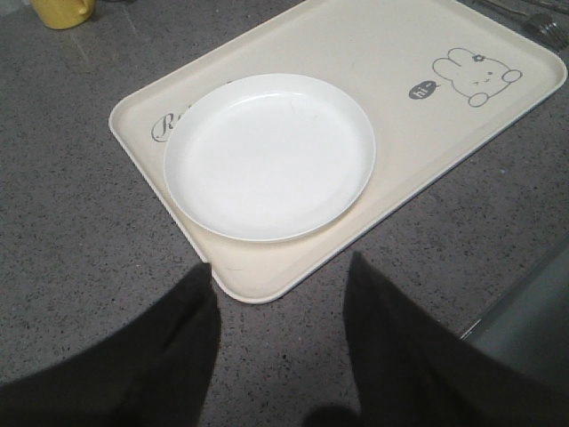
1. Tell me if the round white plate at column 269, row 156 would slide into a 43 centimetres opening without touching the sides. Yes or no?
yes
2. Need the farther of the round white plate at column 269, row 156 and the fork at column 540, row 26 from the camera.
the fork
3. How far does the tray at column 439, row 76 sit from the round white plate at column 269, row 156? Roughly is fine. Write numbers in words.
nineteen centimetres
